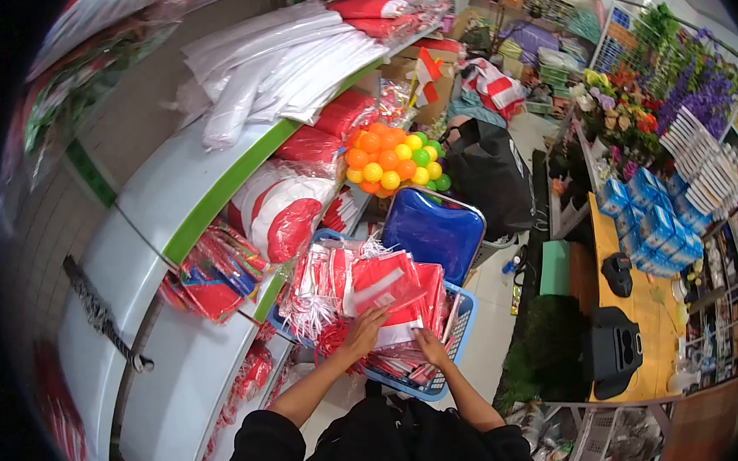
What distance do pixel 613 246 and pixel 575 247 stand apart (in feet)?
1.498

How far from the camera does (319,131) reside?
0.757 meters

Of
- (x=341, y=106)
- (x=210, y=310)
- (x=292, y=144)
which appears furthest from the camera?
(x=341, y=106)

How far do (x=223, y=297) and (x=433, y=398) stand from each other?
2.147 ft

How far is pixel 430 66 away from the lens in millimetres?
1035

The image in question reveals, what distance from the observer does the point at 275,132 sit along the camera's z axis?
470 millimetres

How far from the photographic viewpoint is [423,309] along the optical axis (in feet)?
2.400

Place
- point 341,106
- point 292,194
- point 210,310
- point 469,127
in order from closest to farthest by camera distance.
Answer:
point 210,310 < point 292,194 < point 341,106 < point 469,127

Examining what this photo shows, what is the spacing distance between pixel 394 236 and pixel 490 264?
3.050 ft

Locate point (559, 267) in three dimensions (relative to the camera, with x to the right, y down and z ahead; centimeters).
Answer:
(112.3, 22.2, 123.2)

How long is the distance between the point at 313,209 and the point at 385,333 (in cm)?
40.1

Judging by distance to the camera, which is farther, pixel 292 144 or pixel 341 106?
pixel 341 106

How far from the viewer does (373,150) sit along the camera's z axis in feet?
2.470

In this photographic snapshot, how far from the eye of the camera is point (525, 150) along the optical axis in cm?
220.4

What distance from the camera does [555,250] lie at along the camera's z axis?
52.26 inches

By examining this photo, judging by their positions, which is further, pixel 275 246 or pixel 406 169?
pixel 406 169

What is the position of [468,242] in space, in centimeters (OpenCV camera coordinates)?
(34.2, 4.0, 85.3)

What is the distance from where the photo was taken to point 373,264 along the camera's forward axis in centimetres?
84.2

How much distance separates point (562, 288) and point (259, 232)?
1498 millimetres

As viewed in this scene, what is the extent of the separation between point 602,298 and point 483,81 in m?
1.948

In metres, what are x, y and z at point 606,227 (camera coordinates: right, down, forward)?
(1.154, -0.018, 0.875)

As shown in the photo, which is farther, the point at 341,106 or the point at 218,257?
the point at 341,106

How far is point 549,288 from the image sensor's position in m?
1.186
